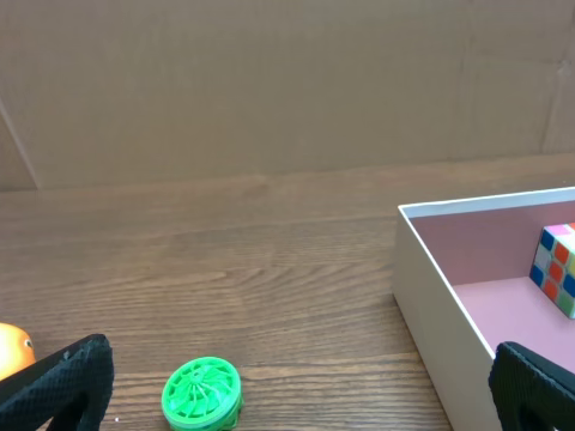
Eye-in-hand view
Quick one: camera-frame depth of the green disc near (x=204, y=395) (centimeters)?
24.8 cm
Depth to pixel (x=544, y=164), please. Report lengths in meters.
0.558 m
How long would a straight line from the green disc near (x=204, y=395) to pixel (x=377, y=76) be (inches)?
18.0 in
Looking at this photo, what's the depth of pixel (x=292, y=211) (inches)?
19.6 in
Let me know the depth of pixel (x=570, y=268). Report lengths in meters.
0.293 m
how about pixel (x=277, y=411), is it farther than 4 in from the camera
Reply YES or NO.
YES
